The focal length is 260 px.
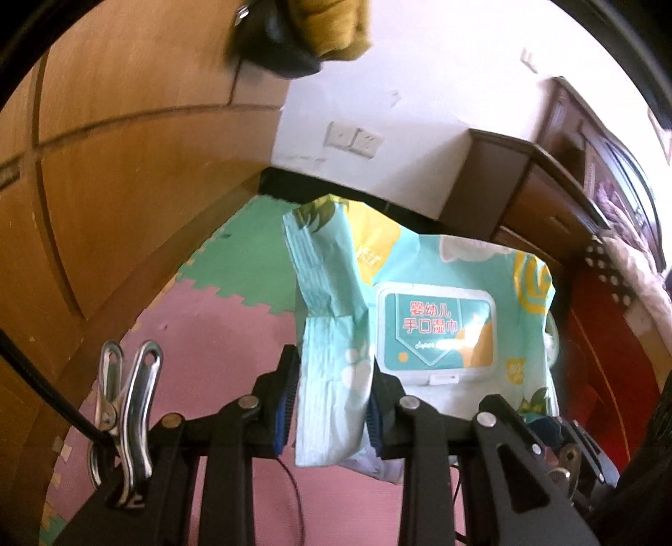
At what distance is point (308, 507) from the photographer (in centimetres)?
25.3

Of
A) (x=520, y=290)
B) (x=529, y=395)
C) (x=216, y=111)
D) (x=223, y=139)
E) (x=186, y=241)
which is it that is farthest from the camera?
(x=186, y=241)

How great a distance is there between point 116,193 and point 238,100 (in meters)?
0.345

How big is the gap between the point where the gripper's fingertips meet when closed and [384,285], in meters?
0.054

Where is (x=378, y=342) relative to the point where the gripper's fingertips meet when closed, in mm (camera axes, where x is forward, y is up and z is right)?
(6, 5, 29)

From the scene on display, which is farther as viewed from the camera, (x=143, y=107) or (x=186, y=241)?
(x=186, y=241)

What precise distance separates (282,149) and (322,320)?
0.899 m

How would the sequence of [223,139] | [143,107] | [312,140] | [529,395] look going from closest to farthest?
1. [529,395]
2. [143,107]
3. [223,139]
4. [312,140]

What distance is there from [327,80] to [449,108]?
1.407ft

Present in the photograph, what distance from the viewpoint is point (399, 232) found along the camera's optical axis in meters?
0.154

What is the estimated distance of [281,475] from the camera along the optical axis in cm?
28.1

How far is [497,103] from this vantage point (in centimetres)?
58.9

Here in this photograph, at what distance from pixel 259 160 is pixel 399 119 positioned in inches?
19.29

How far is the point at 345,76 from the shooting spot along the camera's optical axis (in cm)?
64.1

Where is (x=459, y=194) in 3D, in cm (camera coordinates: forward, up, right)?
(75.9, 31.9, 46.3)

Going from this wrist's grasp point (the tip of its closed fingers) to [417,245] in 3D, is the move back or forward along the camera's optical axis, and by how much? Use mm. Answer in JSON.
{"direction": "forward", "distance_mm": 43}

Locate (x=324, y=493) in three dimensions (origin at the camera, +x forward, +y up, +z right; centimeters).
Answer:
(27.3, -28.7, -0.1)

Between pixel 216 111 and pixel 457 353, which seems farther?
pixel 216 111

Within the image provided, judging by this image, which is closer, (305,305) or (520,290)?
(305,305)

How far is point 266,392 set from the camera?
0.280ft

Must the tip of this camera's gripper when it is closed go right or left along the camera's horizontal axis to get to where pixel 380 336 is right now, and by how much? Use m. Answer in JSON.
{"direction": "right", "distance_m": 0.031}

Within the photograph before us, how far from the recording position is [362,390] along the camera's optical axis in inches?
3.61

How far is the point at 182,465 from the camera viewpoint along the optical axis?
0.055m

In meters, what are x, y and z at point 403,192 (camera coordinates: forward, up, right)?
(0.873, 0.350, 0.291)

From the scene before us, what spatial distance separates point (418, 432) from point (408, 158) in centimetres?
92.2

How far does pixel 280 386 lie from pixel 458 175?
97.4 centimetres

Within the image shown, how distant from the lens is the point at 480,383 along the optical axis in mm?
135
